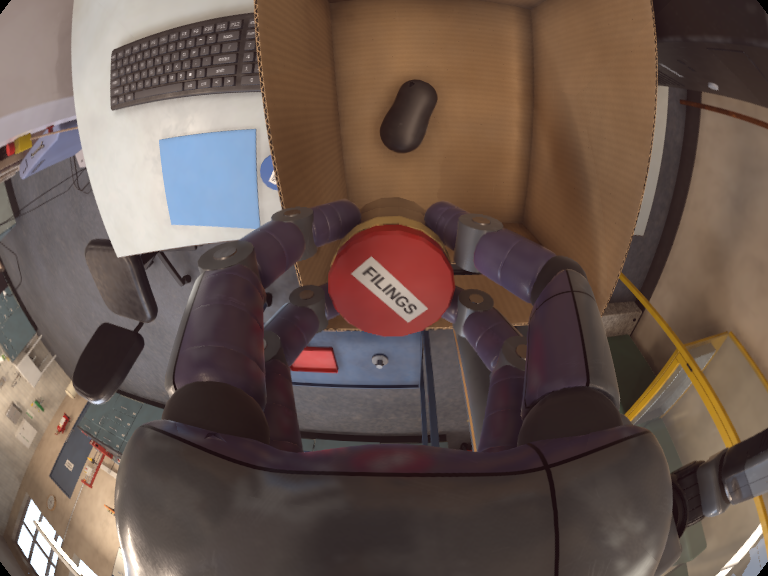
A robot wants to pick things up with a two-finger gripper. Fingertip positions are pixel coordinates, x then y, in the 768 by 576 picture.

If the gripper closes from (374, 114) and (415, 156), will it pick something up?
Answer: Yes

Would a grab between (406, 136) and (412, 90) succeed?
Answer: No

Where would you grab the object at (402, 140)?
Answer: [[383, 105], [434, 129]]

